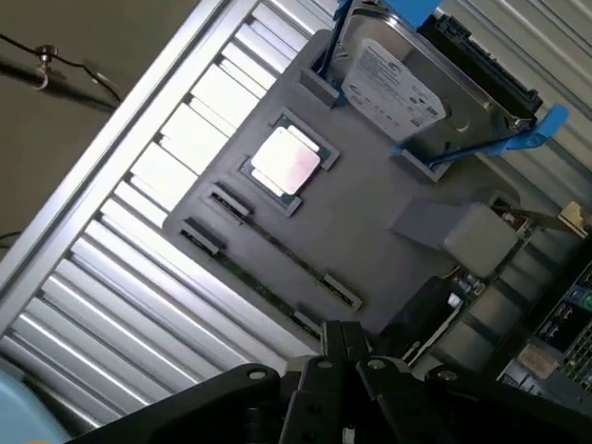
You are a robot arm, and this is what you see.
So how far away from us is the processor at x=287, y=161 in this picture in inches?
12.4 in

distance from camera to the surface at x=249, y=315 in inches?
13.7 in

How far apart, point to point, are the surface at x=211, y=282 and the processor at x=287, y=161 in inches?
4.7 in

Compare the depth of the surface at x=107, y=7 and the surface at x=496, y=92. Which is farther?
the surface at x=107, y=7

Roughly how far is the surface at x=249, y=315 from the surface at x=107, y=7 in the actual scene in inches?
44.7 in

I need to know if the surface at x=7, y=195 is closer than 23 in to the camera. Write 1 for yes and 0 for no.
0

